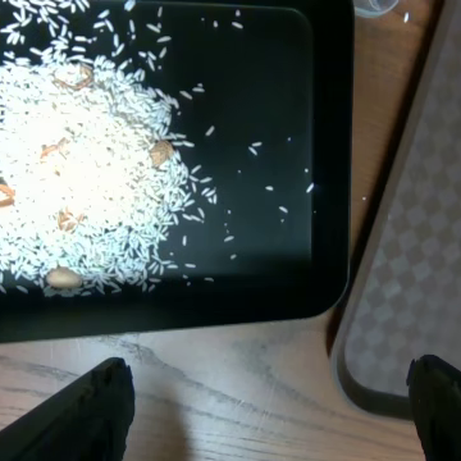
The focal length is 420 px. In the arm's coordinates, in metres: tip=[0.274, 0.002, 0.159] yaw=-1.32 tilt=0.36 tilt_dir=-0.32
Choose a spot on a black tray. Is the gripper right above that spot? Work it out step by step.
Black tray: pixel (272, 68)
Going straight down, the gripper lands at: (212, 245)
Error right in the image ≈ 0.035 m
Error up in the image ≈ 0.106 m
Image right, in the arm's axes = (cos(yaw), sin(yaw)) = (cos(-1.32), sin(-1.32)) = (0.248, -0.969)
Image up, in the arm's axes = (-sin(yaw), cos(yaw)) = (0.969, 0.248)
Move = error right * image right + error up * image up = 0.035 * (0.248, -0.969) + 0.106 * (0.969, 0.248) = (0.111, -0.008) m
New position = tip + move = (0.274, 0.002) + (0.111, -0.008) = (0.385, -0.006) m
Length of the move = sqrt(0.111^2 + (-0.008)^2) = 0.111 m
Lined up (within 0.02 m)? 0.111 >= 0.02, so no
